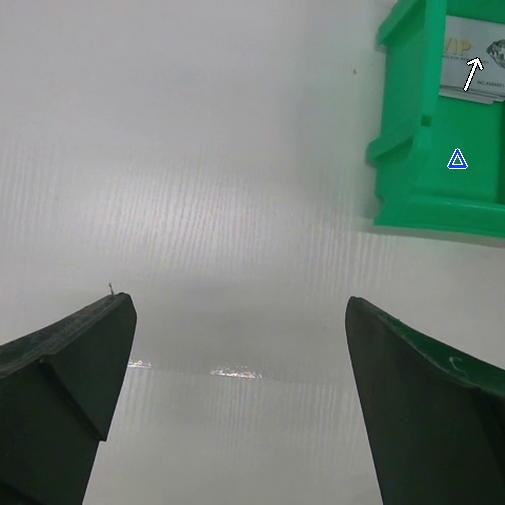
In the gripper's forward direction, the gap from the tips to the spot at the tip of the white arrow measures 0.233 metres.
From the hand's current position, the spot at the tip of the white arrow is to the right.
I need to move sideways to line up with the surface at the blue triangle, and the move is 0.161 metres to the right.
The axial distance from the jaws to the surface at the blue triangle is 0.178 metres.
